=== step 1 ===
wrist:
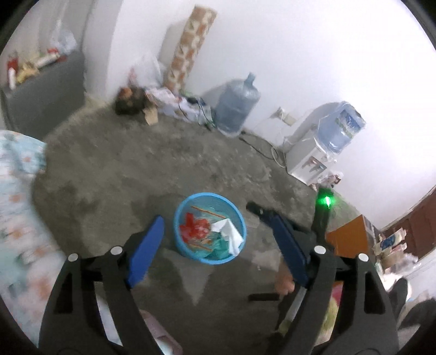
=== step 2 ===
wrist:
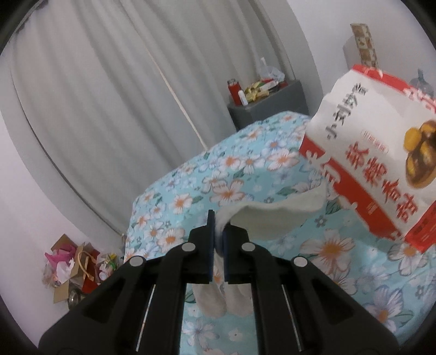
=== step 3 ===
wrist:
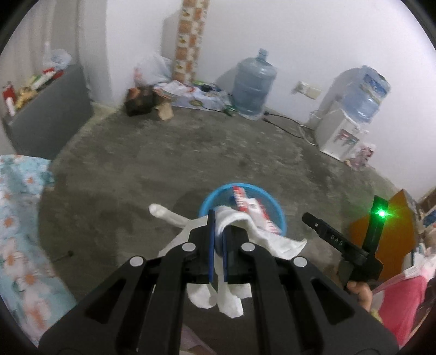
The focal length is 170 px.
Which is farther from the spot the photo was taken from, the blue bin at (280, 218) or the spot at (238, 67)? the spot at (238, 67)
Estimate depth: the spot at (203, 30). 84.4 cm
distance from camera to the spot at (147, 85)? 96.2 cm
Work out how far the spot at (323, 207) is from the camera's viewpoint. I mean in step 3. 80.9 cm
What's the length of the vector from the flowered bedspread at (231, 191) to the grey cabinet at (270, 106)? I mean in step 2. 89.2 cm
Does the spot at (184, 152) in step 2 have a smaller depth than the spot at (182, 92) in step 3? no
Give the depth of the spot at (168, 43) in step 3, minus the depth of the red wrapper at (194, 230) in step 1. 50.8 cm
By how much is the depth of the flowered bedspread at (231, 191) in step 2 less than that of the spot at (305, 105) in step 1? 79.1 cm
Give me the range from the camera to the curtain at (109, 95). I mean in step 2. 85.5 cm
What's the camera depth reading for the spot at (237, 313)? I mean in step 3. 9.8 cm
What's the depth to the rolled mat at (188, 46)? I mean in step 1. 90.0 cm
